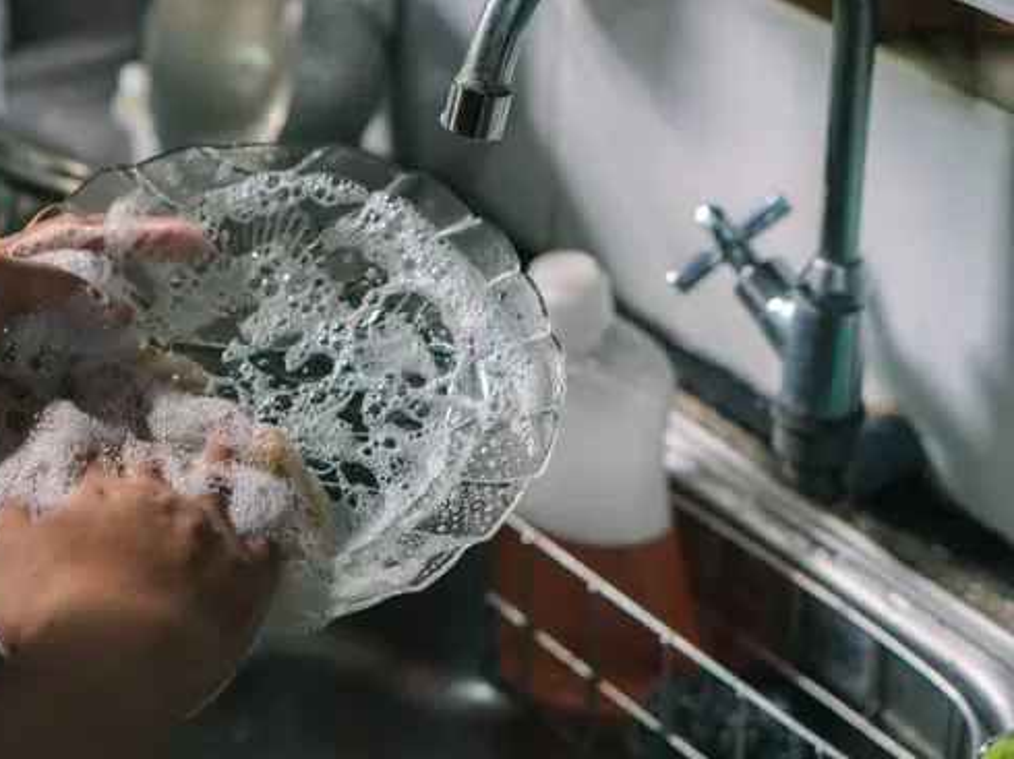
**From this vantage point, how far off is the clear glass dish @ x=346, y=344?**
The clear glass dish @ x=346, y=344 sits about 1.068 m away.

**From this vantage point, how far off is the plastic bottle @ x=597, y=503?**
The plastic bottle @ x=597, y=503 sits about 1.138 m away.

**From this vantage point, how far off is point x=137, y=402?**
Point x=137, y=402 sits about 0.975 m away.

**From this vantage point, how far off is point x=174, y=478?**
Point x=174, y=478 sits about 0.915 m away.

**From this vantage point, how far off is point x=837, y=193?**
Point x=837, y=193 sits about 1.036 m away.

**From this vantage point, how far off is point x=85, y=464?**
Point x=85, y=464 sits about 0.920 m away.

